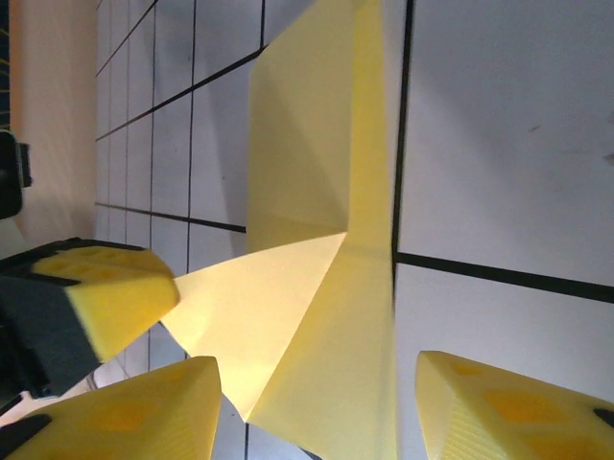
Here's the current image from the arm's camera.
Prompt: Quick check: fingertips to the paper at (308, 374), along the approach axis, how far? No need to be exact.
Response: 6 cm

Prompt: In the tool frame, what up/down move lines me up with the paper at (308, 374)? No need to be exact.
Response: down 7 cm

